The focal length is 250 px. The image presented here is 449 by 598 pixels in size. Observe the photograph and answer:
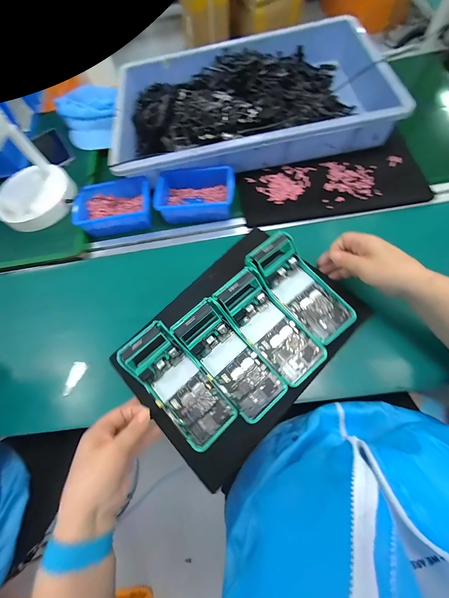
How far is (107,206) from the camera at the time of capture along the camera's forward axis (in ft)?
1.710

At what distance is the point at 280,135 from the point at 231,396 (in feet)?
1.480

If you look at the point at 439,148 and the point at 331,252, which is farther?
the point at 439,148

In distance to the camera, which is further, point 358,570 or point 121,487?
point 121,487

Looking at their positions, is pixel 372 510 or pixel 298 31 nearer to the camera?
pixel 372 510

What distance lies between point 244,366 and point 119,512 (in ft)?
2.931

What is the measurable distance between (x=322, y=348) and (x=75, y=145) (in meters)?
0.681

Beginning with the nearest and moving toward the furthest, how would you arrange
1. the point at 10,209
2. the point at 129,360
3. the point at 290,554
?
the point at 290,554, the point at 129,360, the point at 10,209

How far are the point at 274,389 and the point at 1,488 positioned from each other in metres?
0.551

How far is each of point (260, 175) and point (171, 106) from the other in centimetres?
23.3

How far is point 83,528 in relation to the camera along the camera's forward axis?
235 millimetres

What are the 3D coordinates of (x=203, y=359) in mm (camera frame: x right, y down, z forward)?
(-31, 91, 379)

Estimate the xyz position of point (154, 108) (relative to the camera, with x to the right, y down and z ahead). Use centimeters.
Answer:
(-15.0, -41.0, 54.5)

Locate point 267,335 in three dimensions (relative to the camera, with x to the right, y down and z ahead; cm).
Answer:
(6.5, 5.5, 37.8)

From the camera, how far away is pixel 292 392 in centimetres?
35.3

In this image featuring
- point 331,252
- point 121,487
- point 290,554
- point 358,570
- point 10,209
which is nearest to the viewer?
point 358,570

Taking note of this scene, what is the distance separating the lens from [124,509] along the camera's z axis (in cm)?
88.6

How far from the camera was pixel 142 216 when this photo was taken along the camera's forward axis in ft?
1.593

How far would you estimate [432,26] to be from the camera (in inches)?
23.52

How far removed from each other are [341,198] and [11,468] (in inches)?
32.39

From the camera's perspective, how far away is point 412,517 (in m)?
0.179

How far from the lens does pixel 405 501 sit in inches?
7.47

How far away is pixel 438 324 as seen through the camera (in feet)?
1.025
